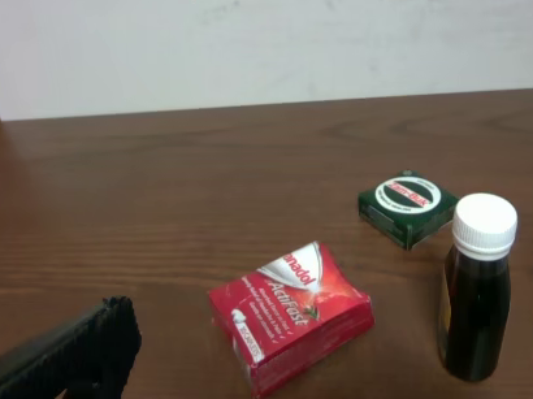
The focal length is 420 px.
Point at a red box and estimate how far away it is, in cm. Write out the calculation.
Pixel: (290, 309)
Endpoints: (233, 344), (349, 286)
Apparent size = sqrt((349 - 233)^2 + (344 - 286)^2) = 130 px
True size ≈ 8.0 cm
Depth = focal length * true size / apparent size = 420 * 8.0 / 130 = 25.8 cm
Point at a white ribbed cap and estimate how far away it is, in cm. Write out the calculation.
Pixel: (484, 215)
Endpoints: (484, 194), (484, 260)
Apparent size = 260 - 194 = 66 px
True size ≈ 3.4 cm
Depth = focal length * true size / apparent size = 420 * 3.4 / 66 = 21.6 cm
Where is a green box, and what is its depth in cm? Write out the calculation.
Pixel: (406, 205)
Endpoints: (378, 185), (438, 229)
Apparent size = sqrt((438 - 378)^2 + (229 - 185)^2) = 74 px
True size ≈ 6.5 cm
Depth = focal length * true size / apparent size = 420 * 6.5 / 74 = 36.9 cm
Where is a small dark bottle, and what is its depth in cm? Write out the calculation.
Pixel: (475, 296)
Endpoints: (441, 283), (509, 290)
Apparent size = sqrt((509 - 441)^2 + (290 - 283)^2) = 68 px
True size ≈ 3.5 cm
Depth = focal length * true size / apparent size = 420 * 3.5 / 68 = 21.6 cm
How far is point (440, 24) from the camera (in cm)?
56.4
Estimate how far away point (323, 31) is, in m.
0.579
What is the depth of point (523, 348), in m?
0.264
